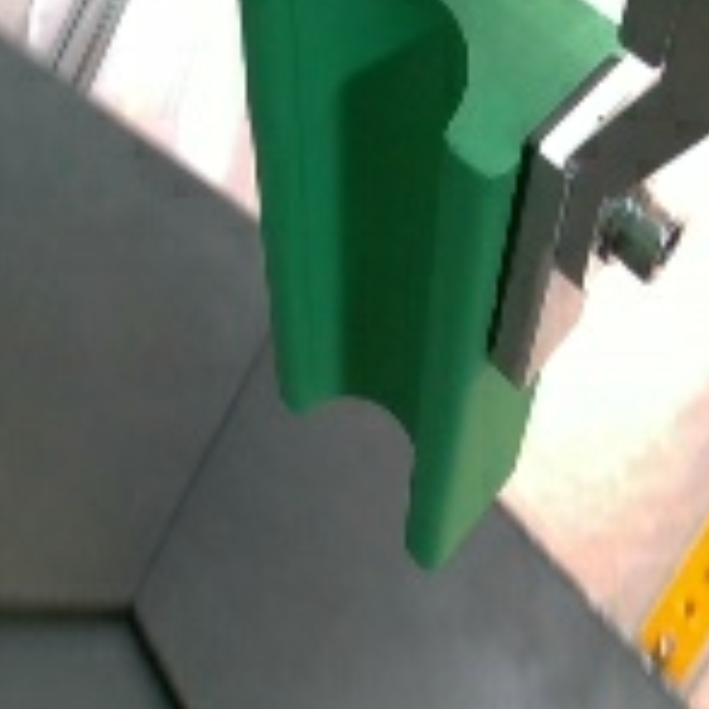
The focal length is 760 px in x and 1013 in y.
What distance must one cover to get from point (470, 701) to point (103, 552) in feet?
0.646

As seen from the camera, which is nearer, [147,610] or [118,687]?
[118,687]

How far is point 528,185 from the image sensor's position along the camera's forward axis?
11.7 centimetres

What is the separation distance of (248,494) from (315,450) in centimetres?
4.8

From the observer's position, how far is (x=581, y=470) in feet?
1.672

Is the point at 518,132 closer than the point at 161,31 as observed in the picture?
Yes

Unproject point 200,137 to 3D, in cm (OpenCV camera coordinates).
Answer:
(-15.9, -16.7, 77.7)

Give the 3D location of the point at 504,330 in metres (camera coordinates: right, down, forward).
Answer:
(0.027, -0.003, 0.135)

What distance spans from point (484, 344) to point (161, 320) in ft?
1.085

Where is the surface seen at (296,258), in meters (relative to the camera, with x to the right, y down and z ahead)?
(-0.013, -0.016, 0.171)

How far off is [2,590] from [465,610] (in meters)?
0.233

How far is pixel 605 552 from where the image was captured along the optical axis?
0.497m

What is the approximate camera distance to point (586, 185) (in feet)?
0.370

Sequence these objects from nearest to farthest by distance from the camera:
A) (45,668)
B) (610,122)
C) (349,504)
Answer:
(610,122)
(45,668)
(349,504)

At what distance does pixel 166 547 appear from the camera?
426 millimetres

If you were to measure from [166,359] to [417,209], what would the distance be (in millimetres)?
308

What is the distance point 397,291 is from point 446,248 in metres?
0.054

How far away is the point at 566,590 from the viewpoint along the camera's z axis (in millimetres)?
423

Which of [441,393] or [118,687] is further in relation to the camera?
[118,687]

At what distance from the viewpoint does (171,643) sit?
392 millimetres

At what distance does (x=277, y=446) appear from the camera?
18.54 inches

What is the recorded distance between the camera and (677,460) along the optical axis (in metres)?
0.486

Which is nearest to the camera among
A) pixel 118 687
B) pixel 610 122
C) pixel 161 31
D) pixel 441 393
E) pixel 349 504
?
pixel 610 122
